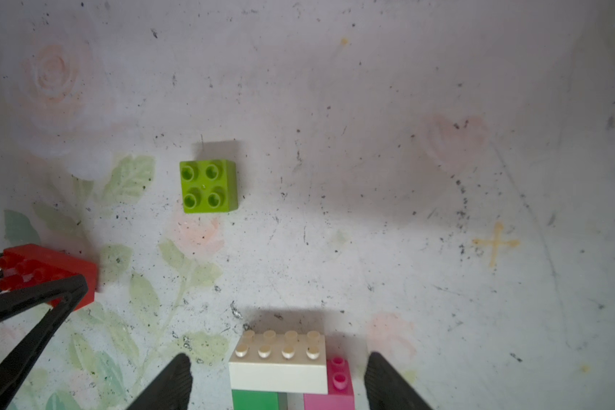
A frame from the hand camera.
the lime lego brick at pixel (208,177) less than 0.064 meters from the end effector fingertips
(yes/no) No
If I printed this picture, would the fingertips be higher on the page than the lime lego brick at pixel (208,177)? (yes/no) No
